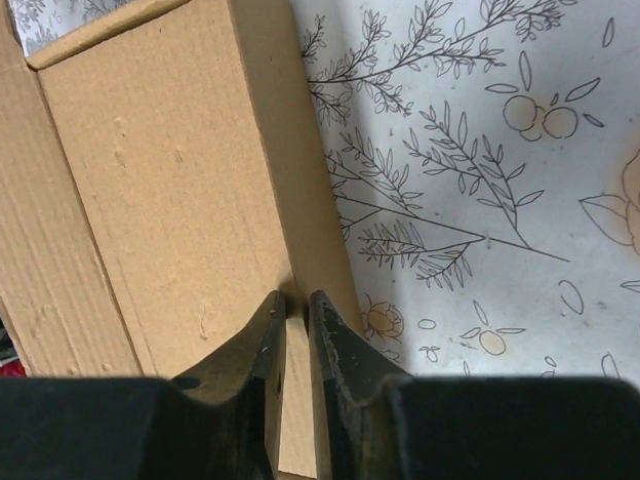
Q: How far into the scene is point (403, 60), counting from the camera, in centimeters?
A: 14.0 centimeters
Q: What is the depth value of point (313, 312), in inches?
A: 4.8 inches
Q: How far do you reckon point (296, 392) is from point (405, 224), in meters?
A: 0.071 meters
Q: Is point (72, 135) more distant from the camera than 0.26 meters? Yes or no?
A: no
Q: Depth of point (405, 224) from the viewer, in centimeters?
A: 16.3 centimeters
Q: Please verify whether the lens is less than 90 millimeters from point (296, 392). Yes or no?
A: no
